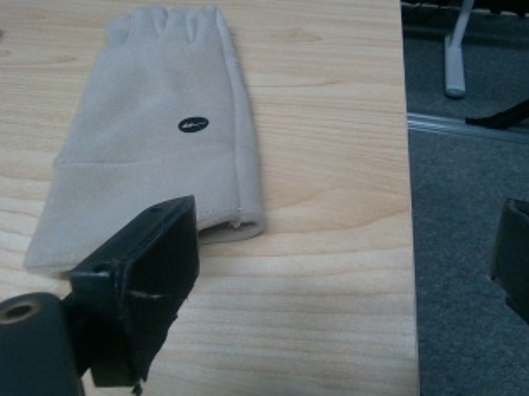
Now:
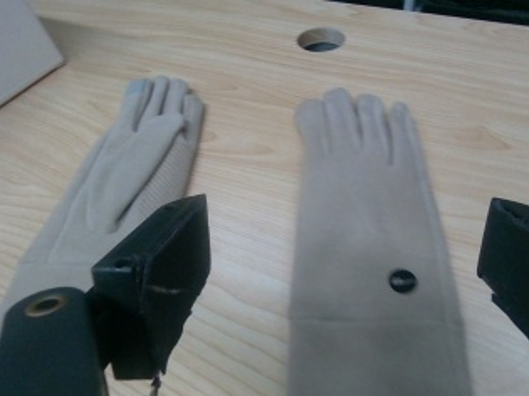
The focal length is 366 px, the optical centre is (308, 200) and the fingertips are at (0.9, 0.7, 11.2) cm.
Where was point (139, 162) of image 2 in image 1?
out of view
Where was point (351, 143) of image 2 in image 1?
[153, 31]
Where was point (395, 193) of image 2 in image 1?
[197, 65]
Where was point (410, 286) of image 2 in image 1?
[200, 126]
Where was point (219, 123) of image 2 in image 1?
[16, 43]
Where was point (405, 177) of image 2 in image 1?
[208, 50]
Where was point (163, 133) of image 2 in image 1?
out of view
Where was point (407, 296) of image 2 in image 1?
[197, 133]
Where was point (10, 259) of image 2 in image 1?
out of view
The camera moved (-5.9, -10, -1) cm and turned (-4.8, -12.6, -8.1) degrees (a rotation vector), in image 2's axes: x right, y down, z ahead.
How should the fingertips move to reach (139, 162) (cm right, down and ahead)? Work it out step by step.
In image 1: out of view, so can't triangulate
Estimated depth ≈ 27.3 cm
Right of the camera = (x - centre x) * depth / focal length = (139 - 308) * 27.3 / 366 = -12.6 cm
Down from the camera = (y - centre y) * depth / focal length = (162 - 200) * 27.3 / 366 = -2.8 cm
From the fingertips = (right, down, depth) - fingertips = (-12.6, -2.8, 27.3) - (0.9, 0.7, 11.2) = (-13.5, -3.5, 16.1) cm
Between the fingers? no
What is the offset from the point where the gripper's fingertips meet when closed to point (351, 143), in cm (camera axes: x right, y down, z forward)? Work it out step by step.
In image 1: (153, 31)
Lens distortion: small
Without the rotation = (153, 31) rotated by (4.8, 12.6, 8.1) degrees = (263, -11)
Shift in y = -11 - 143 = -154 px
Pixels from centre = -11 - 200 = -211 px
Depth = (focal length * move down - pixels from centre * move ahead) / shift = (366 * (-10) - (-211) * (-1)) / (-154) = (-3660 - 211) / (-154) = -3871 / (-154) = 25.1 cm
Right of the camera = (x - centre x) * depth / focal length = (351 - 308) * 25.1 / 366 = 2.9 cm
Down from the camera = (y - centre y) * depth / focal length = (143 - 200) * 25.1 / 366 = -3.9 cm
From the fingertips = (right, down, depth) - fingertips = (2.9, -3.9, 25.1) - (0.9, 0.7, 11.2) = (2.0, -4.6, 13.9) cm
Between the fingers? no
